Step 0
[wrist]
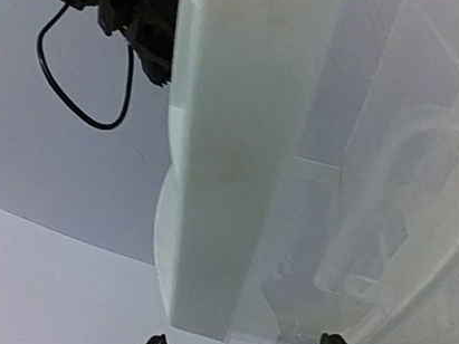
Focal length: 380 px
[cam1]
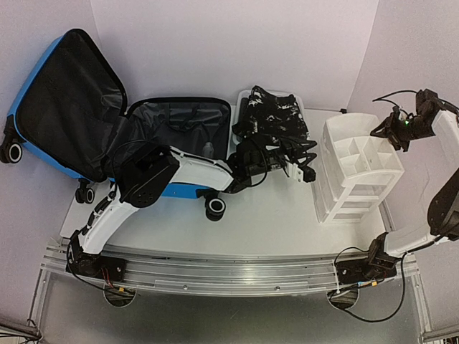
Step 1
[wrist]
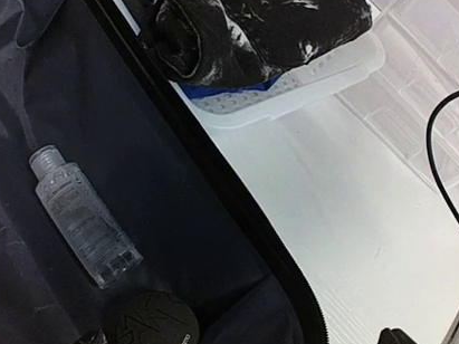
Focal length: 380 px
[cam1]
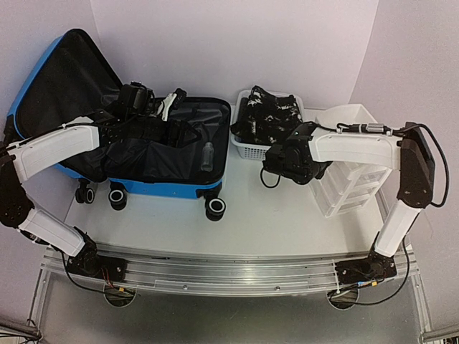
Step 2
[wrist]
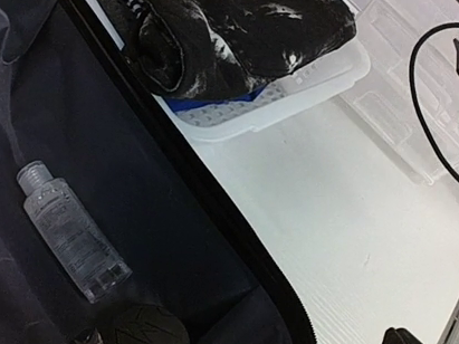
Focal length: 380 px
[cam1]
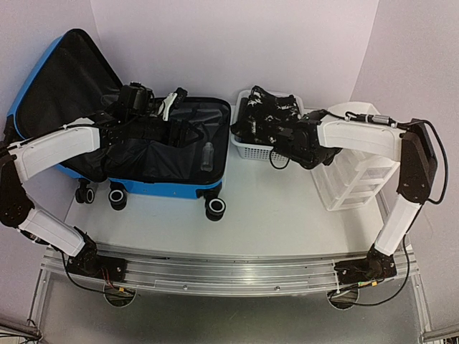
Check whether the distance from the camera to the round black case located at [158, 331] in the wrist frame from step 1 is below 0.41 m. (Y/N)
Y
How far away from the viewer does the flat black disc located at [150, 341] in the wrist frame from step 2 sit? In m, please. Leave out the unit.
0.258
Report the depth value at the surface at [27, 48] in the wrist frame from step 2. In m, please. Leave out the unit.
0.300
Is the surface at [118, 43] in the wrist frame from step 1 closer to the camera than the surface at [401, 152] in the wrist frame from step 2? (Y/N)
Y
